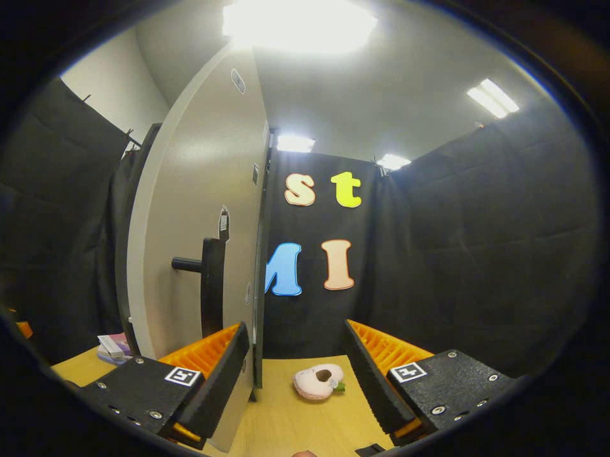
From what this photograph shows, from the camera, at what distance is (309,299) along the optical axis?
287 mm

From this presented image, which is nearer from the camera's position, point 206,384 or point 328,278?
point 206,384

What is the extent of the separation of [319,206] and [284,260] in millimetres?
110

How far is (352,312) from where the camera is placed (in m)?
0.290

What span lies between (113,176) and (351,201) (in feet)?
1.400

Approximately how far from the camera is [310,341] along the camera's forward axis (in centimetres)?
27.3

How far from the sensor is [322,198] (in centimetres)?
33.4

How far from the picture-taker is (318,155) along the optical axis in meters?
0.362

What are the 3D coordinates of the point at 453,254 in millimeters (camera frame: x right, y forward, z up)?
(182, 207, -29)

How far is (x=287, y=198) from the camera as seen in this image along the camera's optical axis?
12.66 inches

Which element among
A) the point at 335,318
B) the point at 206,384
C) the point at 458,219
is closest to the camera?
the point at 206,384

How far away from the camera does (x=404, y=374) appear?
0.160 ft

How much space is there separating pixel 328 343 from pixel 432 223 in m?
0.248

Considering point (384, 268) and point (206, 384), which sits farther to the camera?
point (384, 268)

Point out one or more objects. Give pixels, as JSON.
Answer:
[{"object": "small pink soft toy", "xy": [318, 383]}, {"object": "black handle", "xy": [209, 285]}, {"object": "door", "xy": [189, 240]}]

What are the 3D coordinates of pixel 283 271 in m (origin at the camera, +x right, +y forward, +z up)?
(-0.030, 0.290, -0.068)

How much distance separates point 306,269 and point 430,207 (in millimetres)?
203

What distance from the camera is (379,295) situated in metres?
0.284
